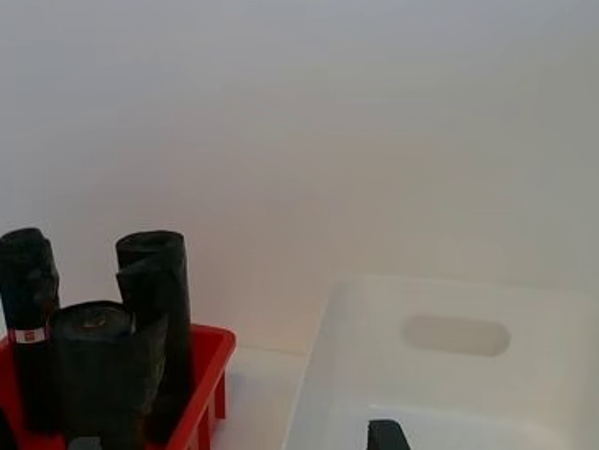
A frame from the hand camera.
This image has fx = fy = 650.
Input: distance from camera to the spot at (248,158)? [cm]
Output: ~55.9 centimeters
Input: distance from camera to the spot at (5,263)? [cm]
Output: ~42.6 centimeters
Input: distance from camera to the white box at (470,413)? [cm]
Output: ~52.2 centimeters
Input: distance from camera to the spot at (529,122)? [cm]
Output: ~50.9 centimeters
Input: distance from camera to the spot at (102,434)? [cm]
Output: ~32.9 centimeters
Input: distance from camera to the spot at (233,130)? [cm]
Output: ~55.2 centimeters
